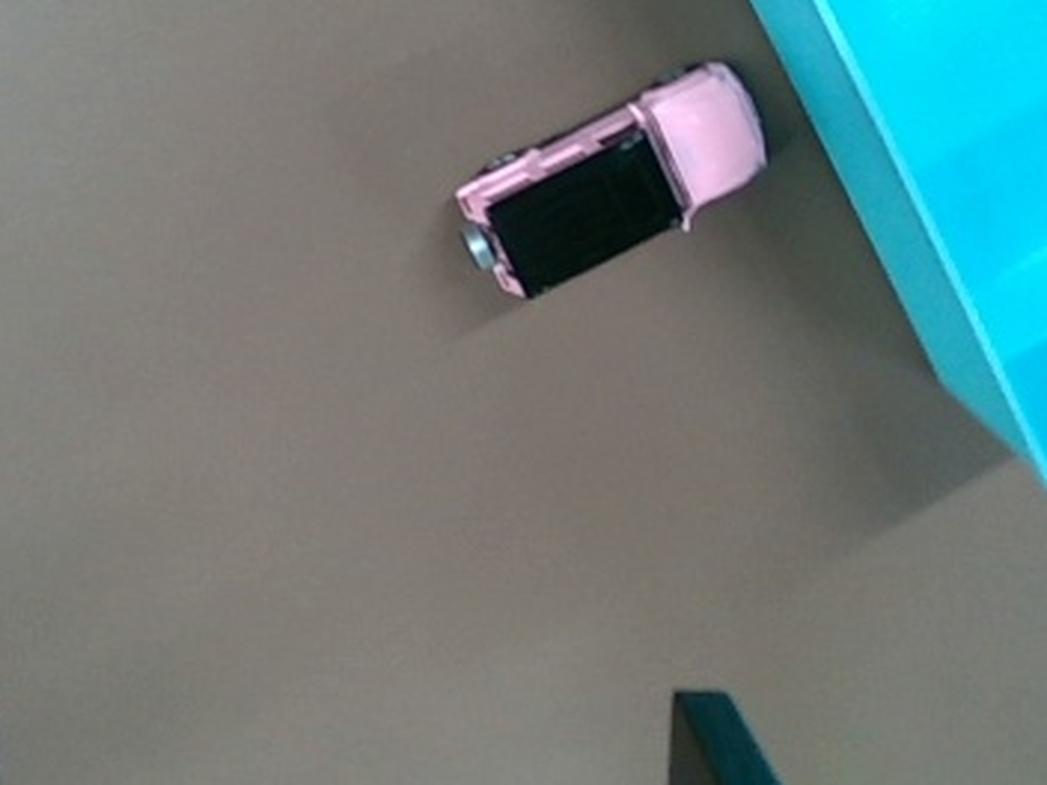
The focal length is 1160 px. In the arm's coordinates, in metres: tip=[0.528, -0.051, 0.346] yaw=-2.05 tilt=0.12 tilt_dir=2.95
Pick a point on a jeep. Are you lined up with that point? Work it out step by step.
Jeep: at (611, 182)
Going straight down, the gripper lands at: (355, 245)
Offset right in the picture ≈ 0.101 m
Offset up in the picture ≈ 0.032 m
Picture right, in the arm's axes = (cos(yaw), sin(yaw)) = (cos(-2.05), sin(-2.05)) = (-0.461, -0.887)
Picture up, in the arm's axes = (-sin(yaw), cos(yaw)) = (0.887, -0.461)
Move = offset right * picture right + offset up * picture up = 0.101 * (-0.461, -0.887) + 0.032 * (0.887, -0.461) = (-0.018, -0.104) m
New position = tip + move = (0.528, -0.051) + (-0.018, -0.104) = (0.510, -0.155) m
Distance to move = sqrt((-0.018)^2 + (-0.104)^2) = 0.106 m
Lined up (within 0.02 m)? 0.106 >= 0.02, so no
